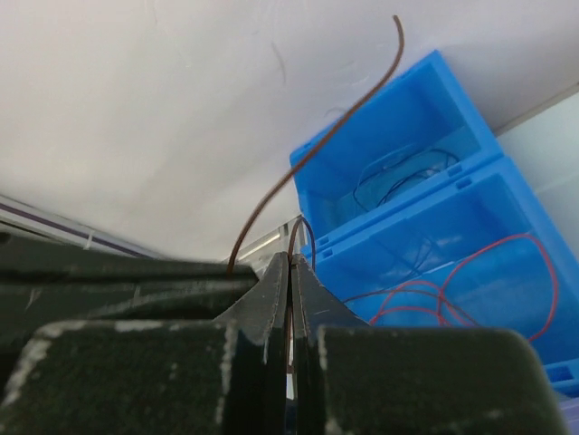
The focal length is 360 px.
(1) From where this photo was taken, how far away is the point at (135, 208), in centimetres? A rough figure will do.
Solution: 52 centimetres
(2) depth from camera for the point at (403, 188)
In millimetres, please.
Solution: 443 millimetres
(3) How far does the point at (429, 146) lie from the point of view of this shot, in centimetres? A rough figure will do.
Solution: 44 centimetres
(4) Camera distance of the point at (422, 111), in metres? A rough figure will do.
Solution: 0.40 metres
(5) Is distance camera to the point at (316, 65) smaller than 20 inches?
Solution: Yes
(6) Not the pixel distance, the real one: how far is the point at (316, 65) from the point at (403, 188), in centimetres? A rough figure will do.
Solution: 18 centimetres
